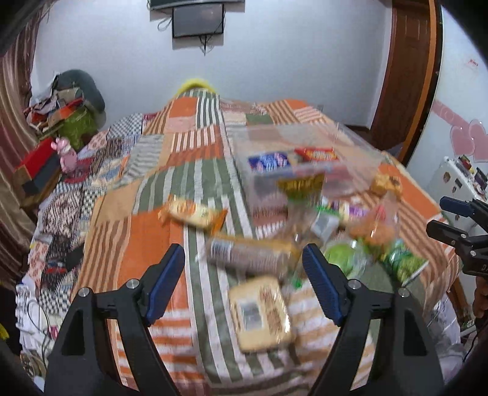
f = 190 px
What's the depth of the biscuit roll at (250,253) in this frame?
I'd estimate 19 cm.
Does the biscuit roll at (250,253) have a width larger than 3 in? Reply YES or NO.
NO
